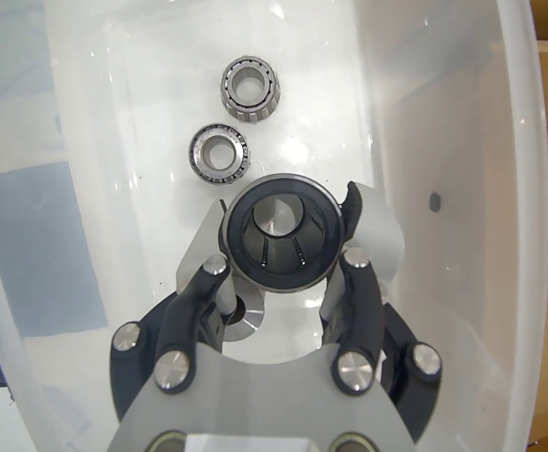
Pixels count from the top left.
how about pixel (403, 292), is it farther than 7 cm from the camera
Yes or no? Yes.
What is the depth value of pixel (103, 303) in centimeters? 18.6
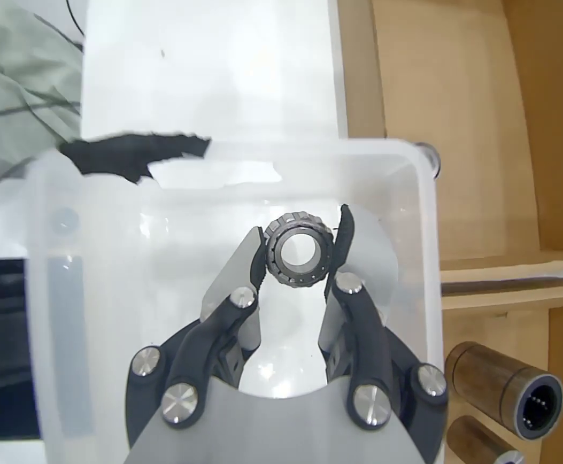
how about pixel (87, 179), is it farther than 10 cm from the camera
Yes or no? Yes.
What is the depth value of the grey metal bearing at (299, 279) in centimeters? 12.6
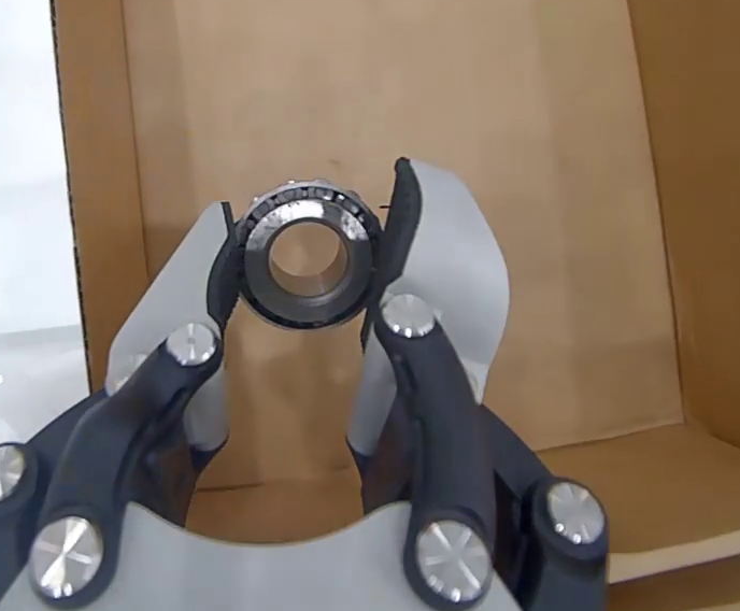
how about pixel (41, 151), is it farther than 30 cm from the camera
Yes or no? No.
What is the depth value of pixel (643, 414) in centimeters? 22.4
